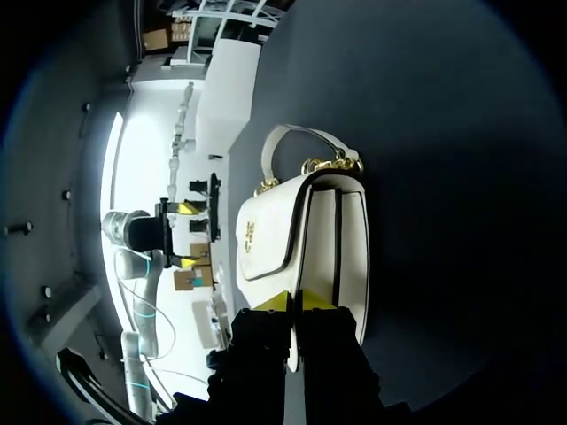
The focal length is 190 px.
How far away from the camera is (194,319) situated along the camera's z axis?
2568 millimetres

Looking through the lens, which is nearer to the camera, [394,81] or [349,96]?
[394,81]

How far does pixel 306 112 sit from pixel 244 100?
0.320 metres

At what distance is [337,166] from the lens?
0.141 m

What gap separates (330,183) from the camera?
0.411 feet

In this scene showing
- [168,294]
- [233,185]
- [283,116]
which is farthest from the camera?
[168,294]

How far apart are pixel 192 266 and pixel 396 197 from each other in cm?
265.9

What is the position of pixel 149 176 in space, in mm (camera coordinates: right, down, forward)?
(-2190, -654, 2180)

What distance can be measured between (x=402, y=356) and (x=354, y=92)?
0.214 m

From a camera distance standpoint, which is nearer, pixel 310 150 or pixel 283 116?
pixel 310 150

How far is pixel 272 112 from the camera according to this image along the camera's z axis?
0.295 metres

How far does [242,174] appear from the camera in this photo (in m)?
0.467

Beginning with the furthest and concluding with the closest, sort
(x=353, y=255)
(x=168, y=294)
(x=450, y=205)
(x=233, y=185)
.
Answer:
1. (x=168, y=294)
2. (x=233, y=185)
3. (x=353, y=255)
4. (x=450, y=205)

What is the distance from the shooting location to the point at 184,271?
7.076 feet

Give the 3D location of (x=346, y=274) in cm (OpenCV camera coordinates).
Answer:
(3.9, 4.1, 13.0)

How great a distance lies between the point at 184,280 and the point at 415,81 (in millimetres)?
2723

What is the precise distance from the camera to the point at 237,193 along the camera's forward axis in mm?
517

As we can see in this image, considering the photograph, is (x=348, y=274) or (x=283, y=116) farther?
(x=283, y=116)

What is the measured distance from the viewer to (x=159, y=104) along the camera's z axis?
2107 mm

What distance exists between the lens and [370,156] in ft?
0.412

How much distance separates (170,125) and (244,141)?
2877mm

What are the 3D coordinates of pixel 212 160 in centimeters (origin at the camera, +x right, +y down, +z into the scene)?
(-131.9, -95.8, 274.4)

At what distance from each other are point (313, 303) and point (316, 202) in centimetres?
6.7
